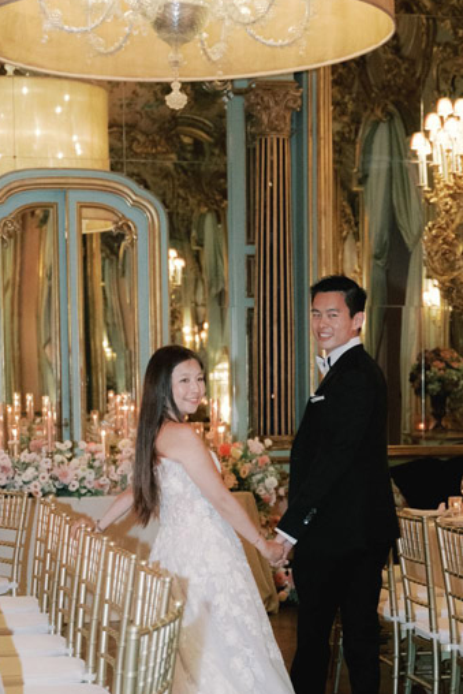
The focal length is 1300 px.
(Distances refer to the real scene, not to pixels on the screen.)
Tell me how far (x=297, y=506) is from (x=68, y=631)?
3.23 ft

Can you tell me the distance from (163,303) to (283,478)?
5.57 ft

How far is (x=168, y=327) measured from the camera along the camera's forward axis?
10.4m

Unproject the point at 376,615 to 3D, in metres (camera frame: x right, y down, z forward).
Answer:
(0.57, 1.06, 5.06)

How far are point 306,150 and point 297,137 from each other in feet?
0.62

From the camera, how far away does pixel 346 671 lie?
7.52m

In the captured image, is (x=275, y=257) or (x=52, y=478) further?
(x=275, y=257)

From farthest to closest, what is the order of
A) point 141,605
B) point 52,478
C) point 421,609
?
point 52,478
point 421,609
point 141,605

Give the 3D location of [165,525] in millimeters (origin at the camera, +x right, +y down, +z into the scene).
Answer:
(-247, 670, 4856)

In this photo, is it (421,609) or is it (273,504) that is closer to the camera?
(421,609)

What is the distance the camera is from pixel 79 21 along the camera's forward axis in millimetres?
4547

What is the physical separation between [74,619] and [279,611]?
17.2 ft

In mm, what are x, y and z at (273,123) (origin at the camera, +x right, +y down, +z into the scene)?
(341, -1781, 10597)

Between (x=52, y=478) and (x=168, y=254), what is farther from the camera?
(x=168, y=254)

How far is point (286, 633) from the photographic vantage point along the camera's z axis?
8691 millimetres

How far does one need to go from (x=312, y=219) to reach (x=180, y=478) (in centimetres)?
607

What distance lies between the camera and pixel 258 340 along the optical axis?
10.5 meters

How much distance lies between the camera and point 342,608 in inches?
200

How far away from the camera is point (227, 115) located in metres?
10.7

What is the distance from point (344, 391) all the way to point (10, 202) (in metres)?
5.87

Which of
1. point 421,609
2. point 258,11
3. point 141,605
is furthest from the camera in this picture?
point 421,609

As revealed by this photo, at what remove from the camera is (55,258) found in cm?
1037

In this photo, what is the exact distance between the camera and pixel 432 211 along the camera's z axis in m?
11.0
